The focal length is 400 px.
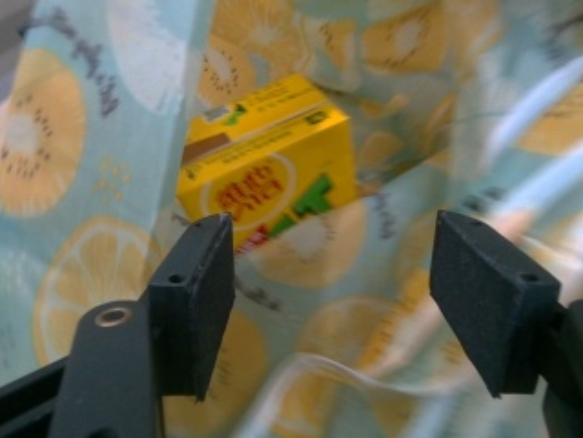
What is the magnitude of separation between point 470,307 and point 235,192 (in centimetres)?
9.1

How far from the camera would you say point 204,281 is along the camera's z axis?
0.261 ft

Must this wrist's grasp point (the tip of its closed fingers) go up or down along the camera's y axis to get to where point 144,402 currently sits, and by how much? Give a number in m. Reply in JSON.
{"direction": "down", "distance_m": 0.017}

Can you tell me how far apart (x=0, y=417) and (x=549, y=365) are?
88 mm

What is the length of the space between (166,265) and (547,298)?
6.9cm

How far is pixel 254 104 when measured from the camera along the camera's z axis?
0.16m

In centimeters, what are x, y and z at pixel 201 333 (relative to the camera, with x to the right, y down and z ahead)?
(-1.8, 2.2, 7.8)

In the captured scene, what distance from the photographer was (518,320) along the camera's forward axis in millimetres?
65

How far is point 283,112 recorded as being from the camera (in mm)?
152

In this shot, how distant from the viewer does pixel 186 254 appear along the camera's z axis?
0.08m

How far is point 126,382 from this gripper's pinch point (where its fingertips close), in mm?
69

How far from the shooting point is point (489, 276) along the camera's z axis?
0.07 metres

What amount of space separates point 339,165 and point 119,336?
115 millimetres

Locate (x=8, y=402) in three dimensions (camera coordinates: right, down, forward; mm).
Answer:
(-45, 29, 62)

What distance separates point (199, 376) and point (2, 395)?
1.24 inches

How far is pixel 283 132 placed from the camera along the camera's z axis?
0.476 ft

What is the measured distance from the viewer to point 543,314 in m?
0.07

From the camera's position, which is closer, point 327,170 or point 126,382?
point 126,382

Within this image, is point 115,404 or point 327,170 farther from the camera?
point 327,170

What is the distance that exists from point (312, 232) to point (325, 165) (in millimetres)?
33

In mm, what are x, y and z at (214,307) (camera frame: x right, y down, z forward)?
(-17, 20, 88)

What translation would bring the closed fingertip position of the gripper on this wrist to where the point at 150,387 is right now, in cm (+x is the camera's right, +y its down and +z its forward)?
(-3.0, 1.7, -5.9)

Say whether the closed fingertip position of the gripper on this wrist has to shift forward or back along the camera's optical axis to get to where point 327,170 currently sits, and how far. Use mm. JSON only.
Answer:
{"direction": "forward", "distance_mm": 46}

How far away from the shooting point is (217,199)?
0.472 ft
